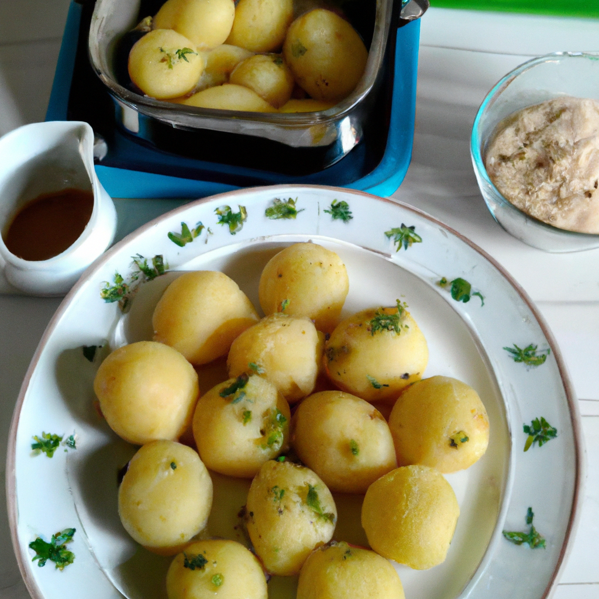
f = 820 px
> How about the boiled potato at 289,515, does it exceed 90 millimeters across?
No.
